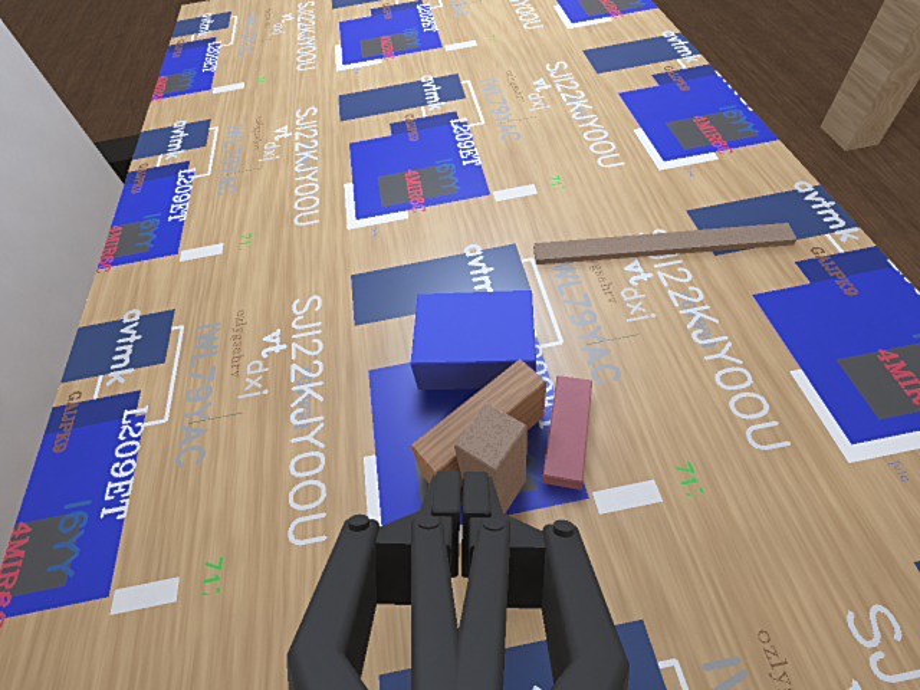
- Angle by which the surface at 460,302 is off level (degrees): 0°
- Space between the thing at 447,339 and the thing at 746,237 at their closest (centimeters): 5.0 centimetres
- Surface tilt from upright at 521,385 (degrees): 90°
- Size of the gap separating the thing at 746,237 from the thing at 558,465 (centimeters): 10.1 centimetres
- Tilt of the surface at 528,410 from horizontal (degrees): 90°
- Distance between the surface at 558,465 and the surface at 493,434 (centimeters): 6.7 centimetres
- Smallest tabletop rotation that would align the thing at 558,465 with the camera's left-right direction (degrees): 77°
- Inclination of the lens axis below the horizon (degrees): 54°
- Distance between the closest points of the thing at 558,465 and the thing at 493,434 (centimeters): 0.9 centimetres
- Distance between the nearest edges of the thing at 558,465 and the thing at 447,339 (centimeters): 1.2 centimetres
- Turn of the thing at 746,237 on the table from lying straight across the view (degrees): 1°
